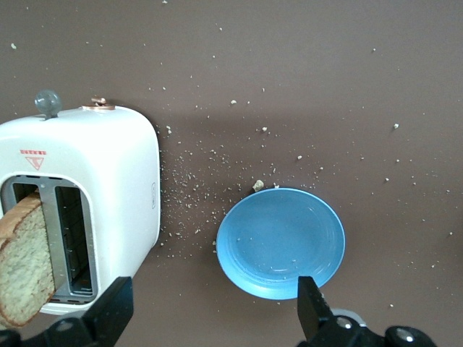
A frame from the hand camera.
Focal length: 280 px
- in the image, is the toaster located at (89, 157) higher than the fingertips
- yes
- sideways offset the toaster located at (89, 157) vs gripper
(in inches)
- left: 4.8 in
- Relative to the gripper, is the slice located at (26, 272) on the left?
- yes
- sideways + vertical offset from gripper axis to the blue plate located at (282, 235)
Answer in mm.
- right: 87 mm and down: 55 mm
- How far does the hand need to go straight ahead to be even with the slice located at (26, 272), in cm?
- about 9.3 cm
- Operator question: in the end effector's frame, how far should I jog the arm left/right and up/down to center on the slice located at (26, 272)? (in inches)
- left: 7.3 in and down: 1.4 in
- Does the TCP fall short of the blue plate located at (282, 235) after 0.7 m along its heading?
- no
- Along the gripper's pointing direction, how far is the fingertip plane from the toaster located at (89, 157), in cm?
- about 9.7 cm
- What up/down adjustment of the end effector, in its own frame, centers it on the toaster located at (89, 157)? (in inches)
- up: 2.8 in
